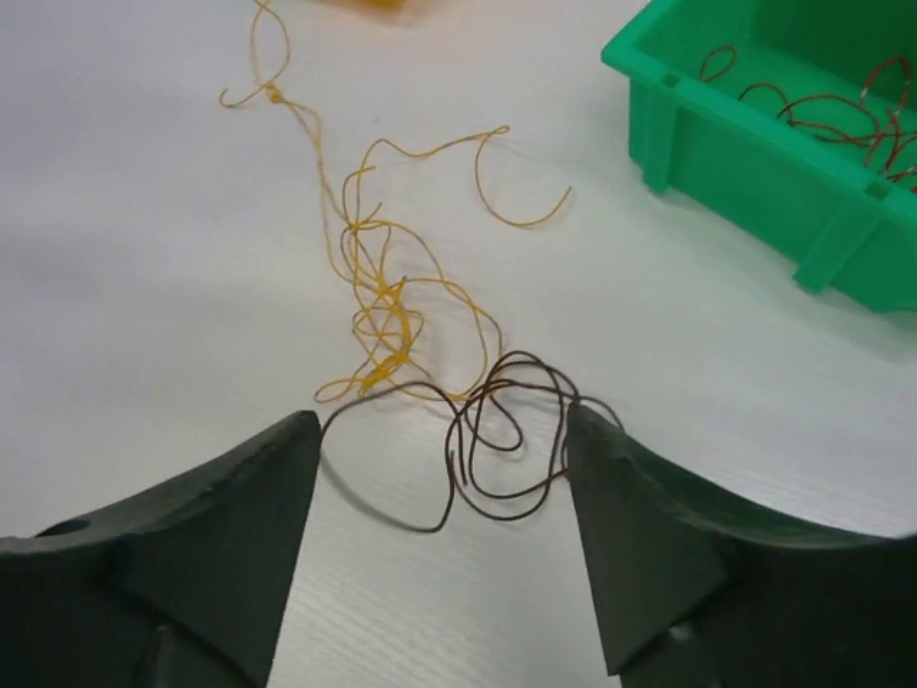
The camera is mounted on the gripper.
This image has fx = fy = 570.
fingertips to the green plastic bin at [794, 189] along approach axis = 11.5 cm
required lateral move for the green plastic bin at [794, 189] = right
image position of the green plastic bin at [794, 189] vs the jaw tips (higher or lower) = higher
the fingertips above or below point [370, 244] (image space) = below
